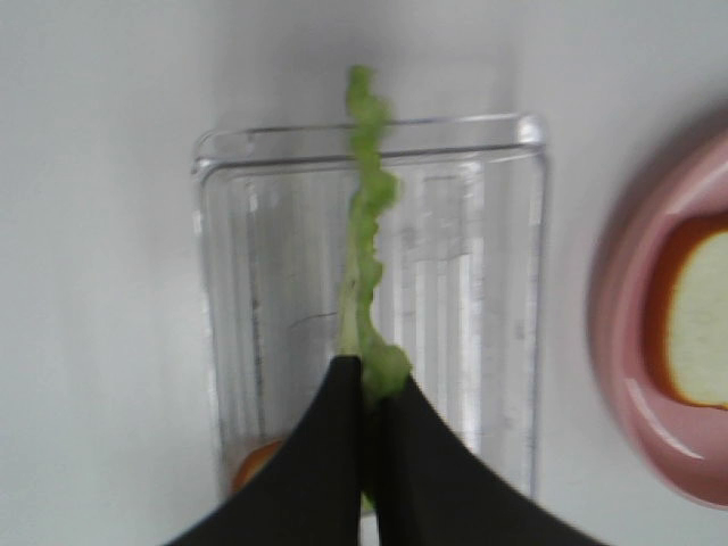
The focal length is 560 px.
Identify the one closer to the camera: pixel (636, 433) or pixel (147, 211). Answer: pixel (147, 211)
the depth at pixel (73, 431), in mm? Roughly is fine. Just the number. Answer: 250
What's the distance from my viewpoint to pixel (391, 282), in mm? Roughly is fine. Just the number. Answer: 266
